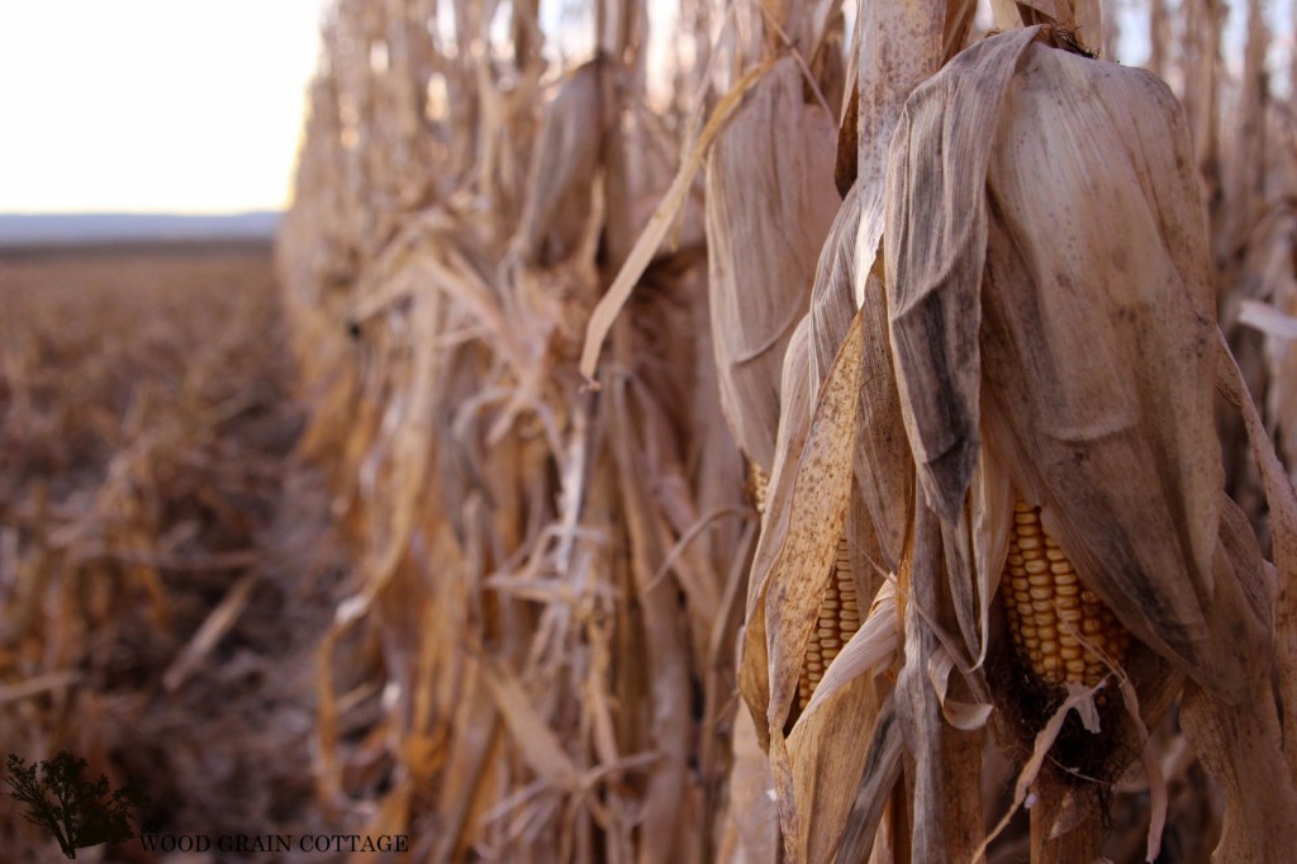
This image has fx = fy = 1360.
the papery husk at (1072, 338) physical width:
8.6 centimeters
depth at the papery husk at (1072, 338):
36.0 centimeters
